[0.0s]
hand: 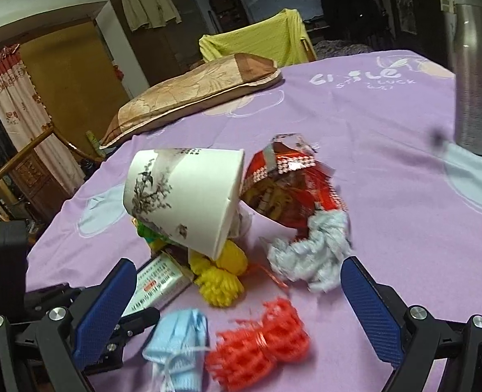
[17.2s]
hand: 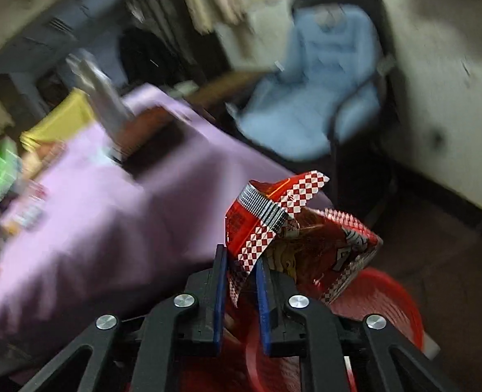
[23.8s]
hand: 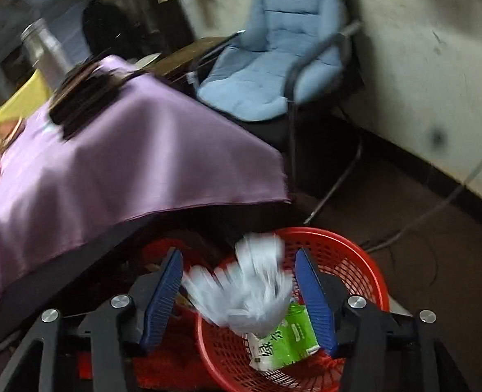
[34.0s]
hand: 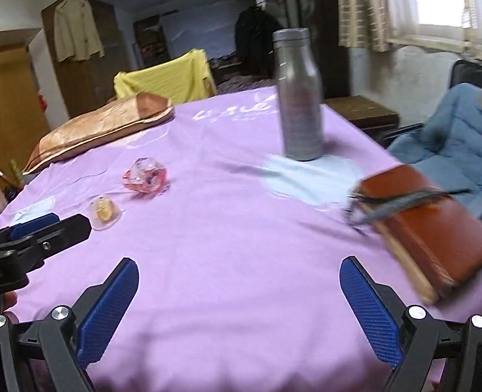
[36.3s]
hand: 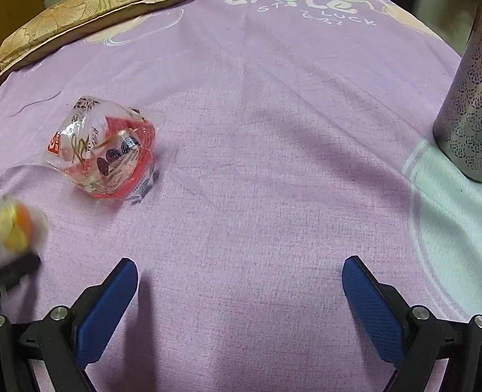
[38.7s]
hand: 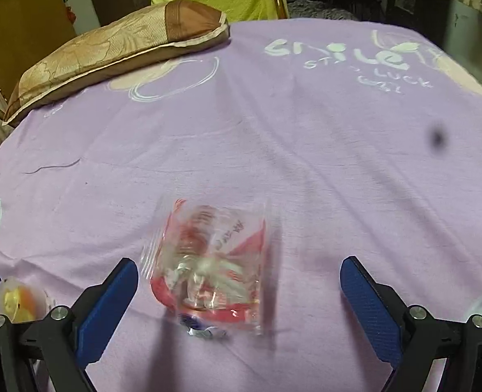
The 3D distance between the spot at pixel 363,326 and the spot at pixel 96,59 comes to fifty-six centimetres.
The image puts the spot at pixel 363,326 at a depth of nine centimetres.
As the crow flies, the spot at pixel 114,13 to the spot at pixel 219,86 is two hundred twenty-six centimetres.
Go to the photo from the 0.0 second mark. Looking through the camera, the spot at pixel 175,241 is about nineteen centimetres away.
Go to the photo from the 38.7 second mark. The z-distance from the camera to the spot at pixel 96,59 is thirty-nine centimetres.
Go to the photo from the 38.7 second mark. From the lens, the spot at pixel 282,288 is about thirteen centimetres away.
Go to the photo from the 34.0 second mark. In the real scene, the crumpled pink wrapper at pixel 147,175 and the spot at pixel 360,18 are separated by one hundred thirty-five centimetres, point to point.
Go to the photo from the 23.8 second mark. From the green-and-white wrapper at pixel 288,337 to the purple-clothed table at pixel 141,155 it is twenty-six centimetres.
